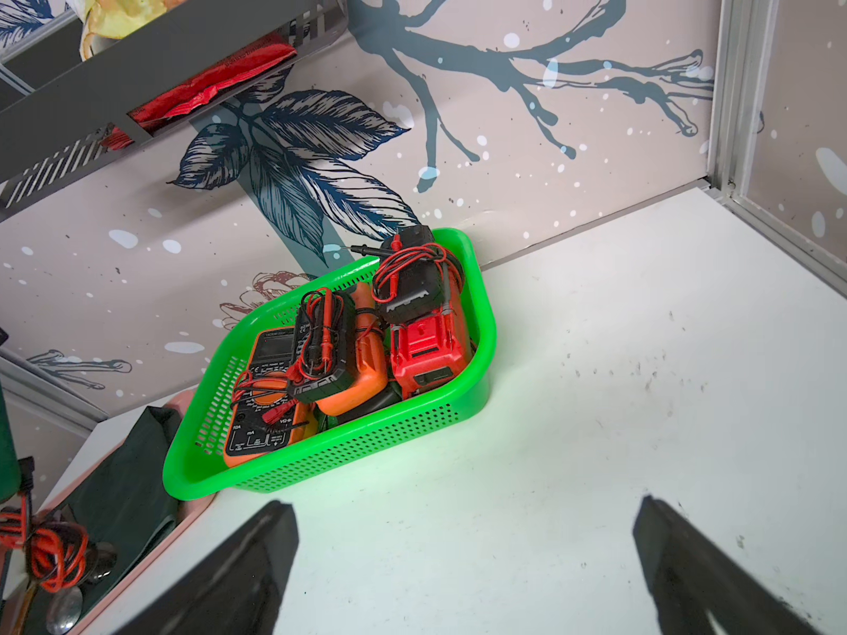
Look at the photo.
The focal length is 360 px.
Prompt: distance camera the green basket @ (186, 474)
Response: 0.362 m or so.

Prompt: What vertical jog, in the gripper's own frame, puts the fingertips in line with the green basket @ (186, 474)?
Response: Go 0.210 m down.

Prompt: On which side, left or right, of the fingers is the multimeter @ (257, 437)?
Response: My answer: left.

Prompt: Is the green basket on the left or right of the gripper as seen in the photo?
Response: Left, that's it.

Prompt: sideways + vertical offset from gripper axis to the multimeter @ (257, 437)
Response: You'd move 0.217 m left and 0.186 m down.

